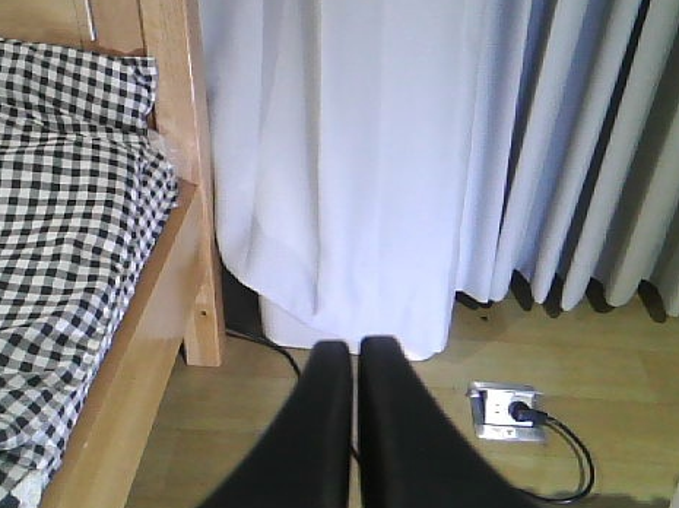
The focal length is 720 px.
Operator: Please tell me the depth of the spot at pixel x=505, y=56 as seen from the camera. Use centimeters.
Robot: 114.6 centimeters
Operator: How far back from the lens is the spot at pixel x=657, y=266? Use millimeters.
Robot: 1475 millimeters
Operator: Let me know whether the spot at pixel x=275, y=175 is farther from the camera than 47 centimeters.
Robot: yes
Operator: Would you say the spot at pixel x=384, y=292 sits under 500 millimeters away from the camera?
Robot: no
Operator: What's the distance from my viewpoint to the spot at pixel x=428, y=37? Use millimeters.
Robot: 1027 millimeters
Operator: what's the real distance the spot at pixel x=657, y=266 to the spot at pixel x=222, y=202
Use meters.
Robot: 0.897 meters
